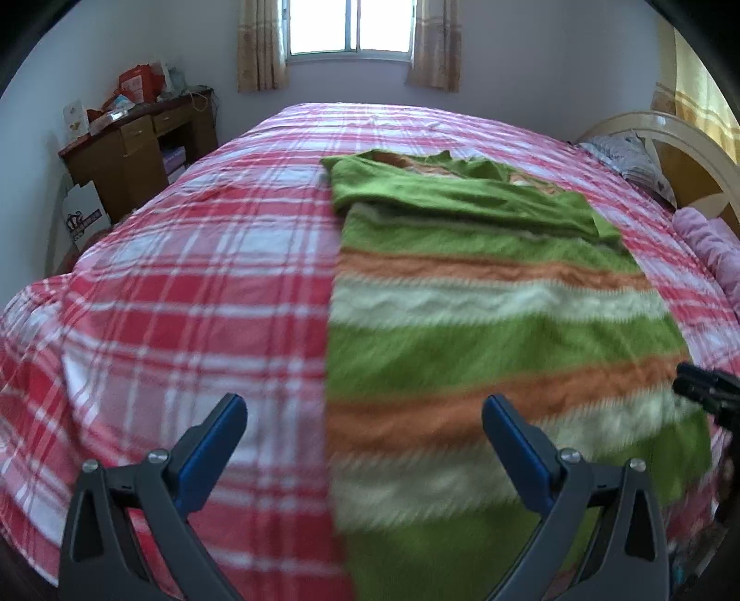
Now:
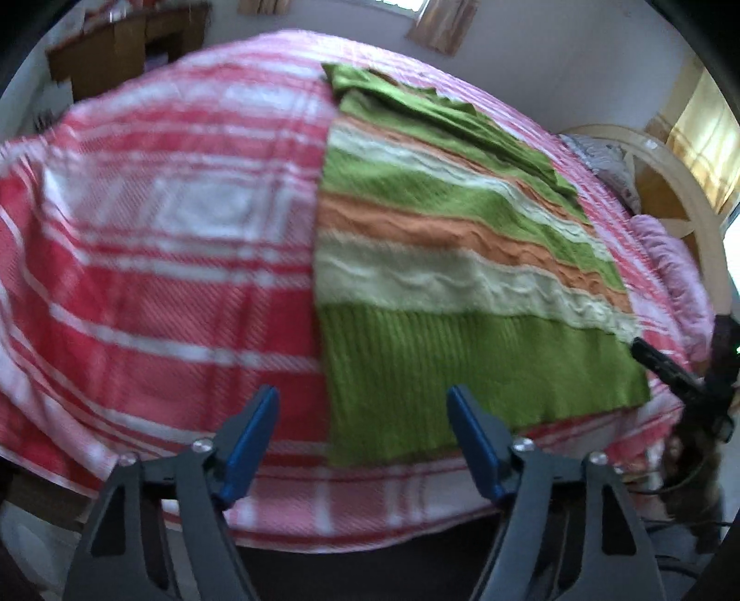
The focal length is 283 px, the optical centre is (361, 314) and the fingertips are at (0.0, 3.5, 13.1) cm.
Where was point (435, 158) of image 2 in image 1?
[460, 287]
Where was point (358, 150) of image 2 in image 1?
[365, 316]
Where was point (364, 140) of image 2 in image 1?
[372, 295]
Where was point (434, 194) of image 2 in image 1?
[460, 355]
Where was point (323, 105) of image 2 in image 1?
[324, 235]
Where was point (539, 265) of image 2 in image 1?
[586, 401]
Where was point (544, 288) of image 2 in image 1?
[591, 426]
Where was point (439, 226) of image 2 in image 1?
[465, 410]
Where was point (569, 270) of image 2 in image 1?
[622, 373]
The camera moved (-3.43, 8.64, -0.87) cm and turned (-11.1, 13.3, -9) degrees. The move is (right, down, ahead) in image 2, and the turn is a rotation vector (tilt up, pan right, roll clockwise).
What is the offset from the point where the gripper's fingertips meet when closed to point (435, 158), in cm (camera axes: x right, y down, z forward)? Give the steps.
Match in image 1: (460, 287)
Lens distortion: too large to triangulate
Estimated depth ≈ 22.1 cm
Right of the camera ≈ 6.7 cm
Down from the camera ≈ -14.1 cm
From the fingertips = (right, down, depth) - fingertips = (6.7, -14.1, 22.1) - (0.0, 3.5, 13.1) = (6.7, -17.6, 9.0) cm
Would the fingertips close on that exact spot? no
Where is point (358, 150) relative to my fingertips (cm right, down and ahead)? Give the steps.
Match in image 1: (365, 316)
Lens distortion: too large to triangulate
Estimated depth ≈ 18.9 cm
Right of the camera ≈ -0.2 cm
Down from the camera ≈ -12.5 cm
From the fingertips = (right, down, depth) - fingertips = (-0.2, -12.5, 18.9) - (0.0, 3.5, 13.1) = (-0.2, -16.0, 5.8) cm
Would the fingertips close on that exact spot? no
